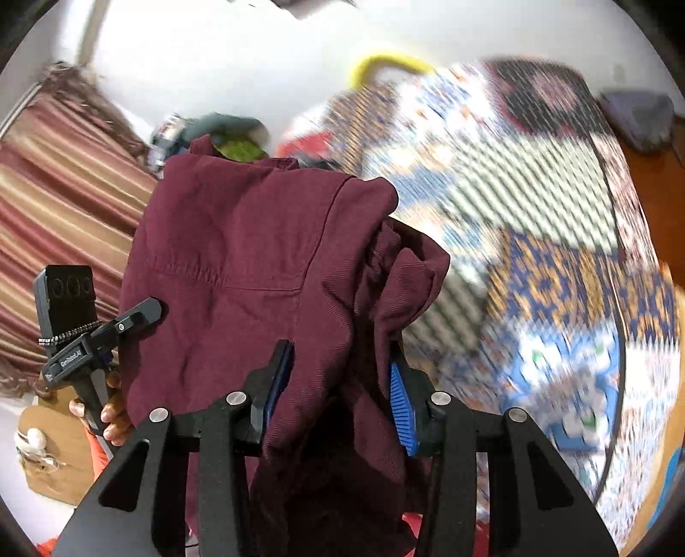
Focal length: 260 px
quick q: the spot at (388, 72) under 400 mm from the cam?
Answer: No.
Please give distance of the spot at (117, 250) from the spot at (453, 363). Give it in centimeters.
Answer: 187.7
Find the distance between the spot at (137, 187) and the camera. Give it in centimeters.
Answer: 134.6
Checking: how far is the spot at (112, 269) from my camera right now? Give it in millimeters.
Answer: 1252
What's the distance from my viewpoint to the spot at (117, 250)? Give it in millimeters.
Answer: 1280
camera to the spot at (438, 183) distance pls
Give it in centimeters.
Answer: 31.0
